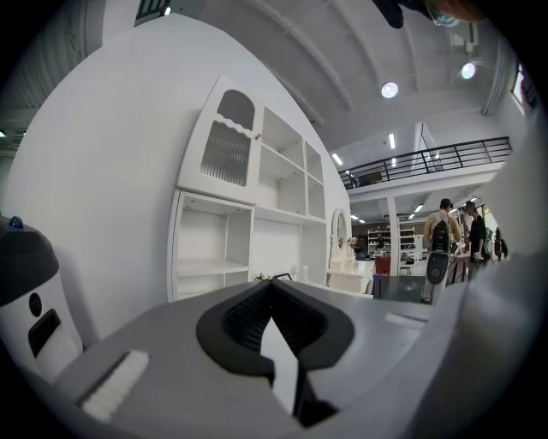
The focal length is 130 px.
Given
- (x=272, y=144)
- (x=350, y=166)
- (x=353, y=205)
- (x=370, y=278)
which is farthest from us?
(x=350, y=166)

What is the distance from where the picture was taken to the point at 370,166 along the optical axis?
4.375 m

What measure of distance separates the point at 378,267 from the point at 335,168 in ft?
12.974

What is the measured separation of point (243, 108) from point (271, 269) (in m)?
0.990

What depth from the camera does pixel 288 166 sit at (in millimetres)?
784

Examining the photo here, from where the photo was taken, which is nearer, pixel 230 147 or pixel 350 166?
pixel 230 147

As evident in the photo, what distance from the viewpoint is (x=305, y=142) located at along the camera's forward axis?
3.066 feet

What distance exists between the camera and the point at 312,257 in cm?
104.1

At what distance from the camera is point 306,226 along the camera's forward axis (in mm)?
1117

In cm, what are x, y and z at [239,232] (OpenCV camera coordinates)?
(-14.5, 6.7, 56.3)

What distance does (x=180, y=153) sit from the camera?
53.2 cm

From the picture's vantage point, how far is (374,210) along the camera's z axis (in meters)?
5.089

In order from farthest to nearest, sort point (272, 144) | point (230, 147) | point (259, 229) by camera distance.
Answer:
point (272, 144) > point (259, 229) > point (230, 147)

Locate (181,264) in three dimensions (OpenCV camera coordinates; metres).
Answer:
(-0.333, 0.172, 0.403)

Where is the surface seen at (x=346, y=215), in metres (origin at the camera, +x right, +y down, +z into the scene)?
(1.408, -0.042, 2.240)

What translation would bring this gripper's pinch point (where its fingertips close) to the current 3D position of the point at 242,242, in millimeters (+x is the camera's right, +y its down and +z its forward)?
(-131, 50, 425)

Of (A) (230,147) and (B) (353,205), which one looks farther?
(B) (353,205)

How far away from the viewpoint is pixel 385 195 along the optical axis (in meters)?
3.483

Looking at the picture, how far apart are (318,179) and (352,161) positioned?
18.216 ft

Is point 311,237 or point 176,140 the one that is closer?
point 176,140

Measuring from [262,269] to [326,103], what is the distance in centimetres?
597.8

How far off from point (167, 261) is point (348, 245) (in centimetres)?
232.5

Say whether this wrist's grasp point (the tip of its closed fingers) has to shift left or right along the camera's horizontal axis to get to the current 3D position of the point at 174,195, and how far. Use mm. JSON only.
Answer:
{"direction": "left", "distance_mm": 301}

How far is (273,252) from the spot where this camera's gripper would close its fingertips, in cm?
82.9

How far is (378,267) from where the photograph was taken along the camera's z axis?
360.9cm

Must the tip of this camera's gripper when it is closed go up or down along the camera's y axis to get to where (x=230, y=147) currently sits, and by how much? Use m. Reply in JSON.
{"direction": "up", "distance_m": 0.326}

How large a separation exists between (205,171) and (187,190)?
8.7cm
